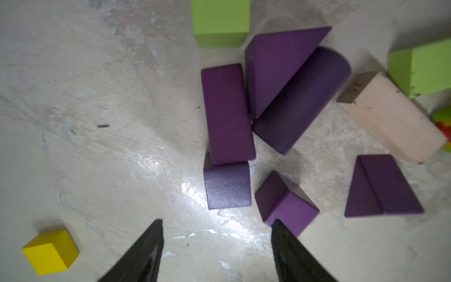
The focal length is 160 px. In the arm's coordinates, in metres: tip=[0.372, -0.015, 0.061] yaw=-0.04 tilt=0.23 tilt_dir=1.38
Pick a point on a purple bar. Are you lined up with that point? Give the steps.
Purple bar: at (227, 178)
Going straight down, the gripper lands at: (217, 210)
Error right in the picture ≈ 0.006 m
Error up in the picture ≈ 0.022 m
Picture right, in the arm's axes = (cos(yaw), sin(yaw)) = (cos(-0.04), sin(-0.04)) = (0.999, -0.040)
Picture up, in the arm's axes = (-sin(yaw), cos(yaw)) = (0.040, 0.999)
Move = error right × picture right + error up × picture up = 0.006 × (0.999, -0.040) + 0.022 × (0.040, 0.999) = (0.007, 0.022) m
Target = tip + move = (0.372, -0.015) + (0.007, 0.022) = (0.379, 0.007) m
Distance to move = √(0.007² + 0.022²) = 0.023 m
Lined up (within 0.02 m)? 0.023 ≥ 0.02, so no
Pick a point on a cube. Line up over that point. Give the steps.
Cube: at (282, 205)
Going straight down, the gripper lands at: (217, 210)
Error right in the picture ≈ 0.045 m
Error up in the picture ≈ 0.003 m
Picture right, in the arm's axes = (cos(yaw), sin(yaw)) = (cos(-0.04), sin(-0.04)) = (0.999, -0.040)
Picture up, in the arm's axes = (-sin(yaw), cos(yaw)) = (0.040, 0.999)
Move = error right × picture right + error up × picture up = 0.045 × (0.999, -0.040) + 0.003 × (0.040, 0.999) = (0.045, 0.001) m
Target = tip + move = (0.372, -0.015) + (0.045, 0.001) = (0.417, -0.014) m
Distance to move = √(0.045² + 0.001²) = 0.045 m
Already lined up (within 0.02 m)? 0.045 ≥ 0.02, so no
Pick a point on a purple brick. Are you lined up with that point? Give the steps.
Purple brick: at (232, 148)
Going straight down, the gripper lands at: (217, 210)
Error right in the picture ≈ 0.010 m
Error up in the picture ≈ 0.039 m
Picture right, in the arm's axes = (cos(yaw), sin(yaw)) = (cos(-0.04), sin(-0.04)) = (0.999, -0.040)
Picture up, in the arm's axes = (-sin(yaw), cos(yaw)) = (0.040, 0.999)
Move = error right × picture right + error up × picture up = 0.010 × (0.999, -0.040) + 0.039 × (0.040, 0.999) = (0.012, 0.039) m
Target = tip + move = (0.372, -0.015) + (0.012, 0.039) = (0.384, 0.024) m
Distance to move = √(0.012² + 0.039²) = 0.041 m
Lined up (within 0.02 m)? 0.041 ≥ 0.02, so no
